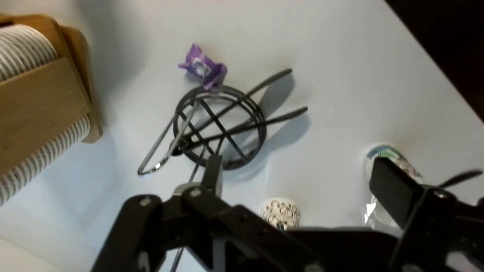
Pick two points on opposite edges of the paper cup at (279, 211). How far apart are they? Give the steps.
Actual size ≈ 8.1 cm
Edges: (262, 203), (298, 221)
Apparent size = √((298 - 262)² + (221 - 203)²) = 40 px
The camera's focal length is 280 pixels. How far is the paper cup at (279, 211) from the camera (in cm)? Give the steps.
Distance from the camera = focal length · actual size / apparent size = 280 · 8.1 / 40 = 56.7 cm
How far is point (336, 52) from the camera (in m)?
0.421
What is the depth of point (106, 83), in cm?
49.5
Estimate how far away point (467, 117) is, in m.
0.446
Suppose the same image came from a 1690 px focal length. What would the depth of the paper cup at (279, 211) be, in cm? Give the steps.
Distance from the camera = focal length · actual size / apparent size = 1690 · 8.1 / 40 = 342.2 cm
